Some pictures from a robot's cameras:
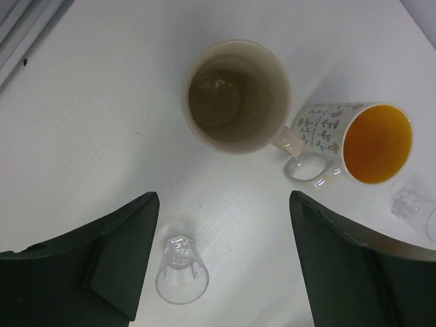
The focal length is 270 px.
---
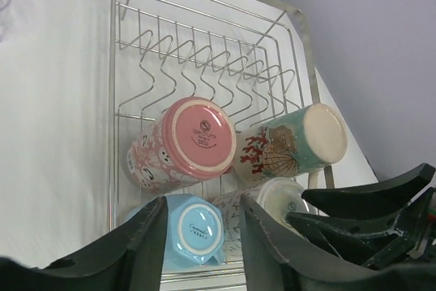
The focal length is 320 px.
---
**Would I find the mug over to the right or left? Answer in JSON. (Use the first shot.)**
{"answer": "right"}

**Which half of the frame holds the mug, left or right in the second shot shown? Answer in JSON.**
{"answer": "right"}

